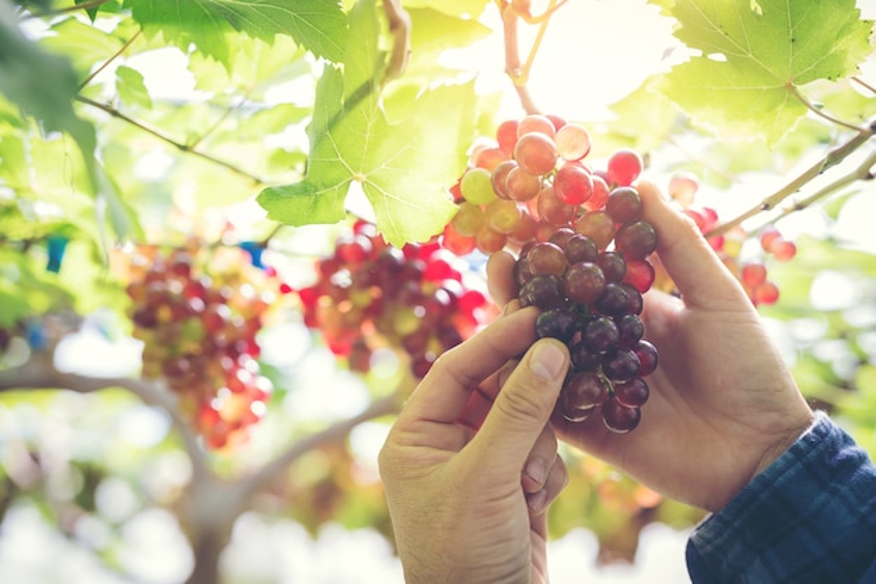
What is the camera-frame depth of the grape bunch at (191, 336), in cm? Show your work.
Edges: (221, 248), (221, 449)
Actual span parallel to the image plane ≈ 13.5 cm
Span in the image = 449 - 248 = 201 px
Focal length ≈ 990 px
Distance from the camera = focal length · actual span / span in the image = 990 · 13.5 / 201 = 66.5 cm
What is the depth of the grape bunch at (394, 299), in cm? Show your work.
Edges: (340, 239), (447, 350)
Actual span parallel to the image plane ≈ 8.7 cm
Span in the image = √((447 - 340)² + (350 - 239)²) = 154 px
Distance from the camera = focal length · actual span / span in the image = 990 · 8.7 / 154 = 55.9 cm
